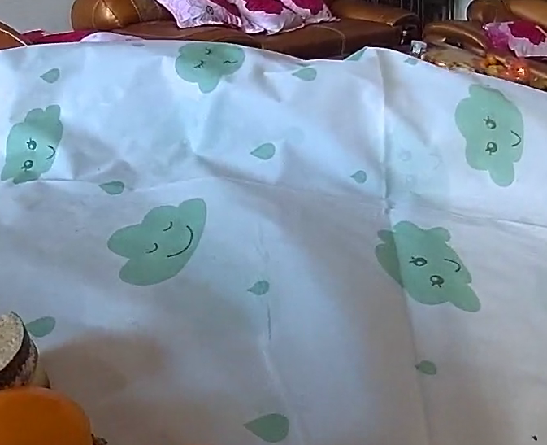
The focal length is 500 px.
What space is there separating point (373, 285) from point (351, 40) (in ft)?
9.298

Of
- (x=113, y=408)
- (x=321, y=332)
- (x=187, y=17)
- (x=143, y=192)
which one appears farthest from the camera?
(x=187, y=17)

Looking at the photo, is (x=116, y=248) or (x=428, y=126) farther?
(x=428, y=126)

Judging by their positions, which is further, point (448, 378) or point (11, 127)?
point (11, 127)

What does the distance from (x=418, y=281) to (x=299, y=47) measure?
2.423 meters

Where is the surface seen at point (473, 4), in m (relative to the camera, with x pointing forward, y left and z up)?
(3.421, -1.548, 1.772)

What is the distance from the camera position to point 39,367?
0.482 ft

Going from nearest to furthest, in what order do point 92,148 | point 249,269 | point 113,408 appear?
point 113,408
point 249,269
point 92,148

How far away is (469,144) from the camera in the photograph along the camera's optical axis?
27.9 centimetres

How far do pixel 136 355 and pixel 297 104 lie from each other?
0.583 feet

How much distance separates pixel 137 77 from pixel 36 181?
0.299 feet

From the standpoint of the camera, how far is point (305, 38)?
2.530 metres

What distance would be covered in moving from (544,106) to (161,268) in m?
0.256

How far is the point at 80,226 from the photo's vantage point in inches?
9.46

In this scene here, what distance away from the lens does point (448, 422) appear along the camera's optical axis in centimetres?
14.7

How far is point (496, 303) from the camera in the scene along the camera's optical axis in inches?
7.96

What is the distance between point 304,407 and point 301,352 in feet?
0.078

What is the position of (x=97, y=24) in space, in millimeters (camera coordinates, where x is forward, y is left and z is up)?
(2268, 824, 1036)

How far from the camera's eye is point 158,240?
23.1 centimetres

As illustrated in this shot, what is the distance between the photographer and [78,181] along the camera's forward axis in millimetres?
277

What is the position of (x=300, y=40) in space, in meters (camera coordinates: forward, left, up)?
(2.497, -0.155, 0.962)

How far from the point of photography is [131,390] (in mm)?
154

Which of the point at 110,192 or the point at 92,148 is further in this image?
the point at 92,148
